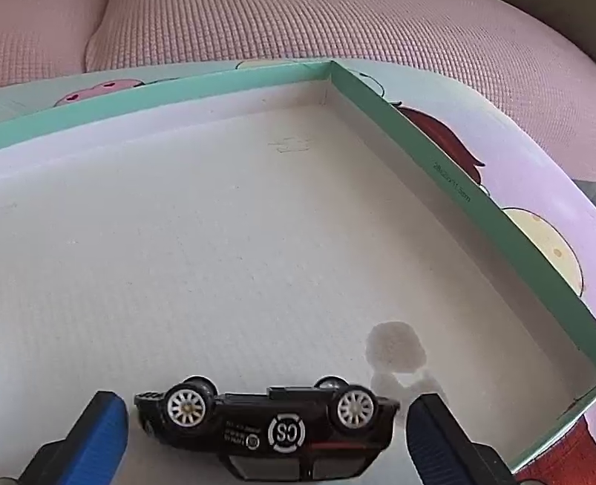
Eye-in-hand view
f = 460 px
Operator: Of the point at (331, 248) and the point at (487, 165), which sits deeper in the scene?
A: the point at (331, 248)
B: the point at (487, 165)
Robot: B: the point at (487, 165)
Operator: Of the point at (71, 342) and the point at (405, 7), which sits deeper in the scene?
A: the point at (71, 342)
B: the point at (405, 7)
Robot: B: the point at (405, 7)
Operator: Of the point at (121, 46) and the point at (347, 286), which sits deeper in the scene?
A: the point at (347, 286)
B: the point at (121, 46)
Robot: B: the point at (121, 46)
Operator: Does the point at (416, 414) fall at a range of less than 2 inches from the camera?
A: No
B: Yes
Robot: A: No
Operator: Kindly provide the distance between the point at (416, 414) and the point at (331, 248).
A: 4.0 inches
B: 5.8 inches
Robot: A: 4.0 inches
